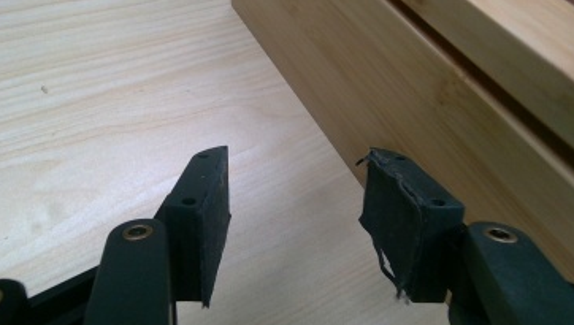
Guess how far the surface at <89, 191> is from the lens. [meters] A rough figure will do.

roughly 0.14 m

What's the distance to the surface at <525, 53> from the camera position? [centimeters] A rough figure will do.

roughly 8 cm

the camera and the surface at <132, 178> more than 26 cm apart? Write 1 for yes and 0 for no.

0

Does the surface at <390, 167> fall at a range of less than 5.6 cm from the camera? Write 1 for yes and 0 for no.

0

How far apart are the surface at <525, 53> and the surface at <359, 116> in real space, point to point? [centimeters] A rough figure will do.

roughly 7 cm

